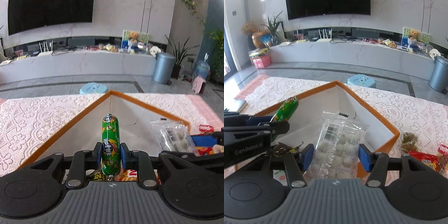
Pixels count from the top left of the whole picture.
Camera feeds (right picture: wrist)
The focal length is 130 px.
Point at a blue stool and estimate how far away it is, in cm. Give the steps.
Location: (361, 81)
Edges: (348, 78), (375, 82)
Span in the image = √((375 − 348)² + (82 − 78)²) = 27 px
Physical span ≈ 22.7 cm
Distance from the camera = focal length × physical span ÷ span in the image = 130 × 22.7 ÷ 27 = 109.3 cm
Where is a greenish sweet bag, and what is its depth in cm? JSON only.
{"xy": [410, 140], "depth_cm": 28.0}
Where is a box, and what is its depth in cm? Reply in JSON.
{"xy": [375, 126], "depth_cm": 26.0}
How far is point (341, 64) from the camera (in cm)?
161.0
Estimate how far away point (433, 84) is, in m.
1.179
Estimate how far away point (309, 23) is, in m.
1.498
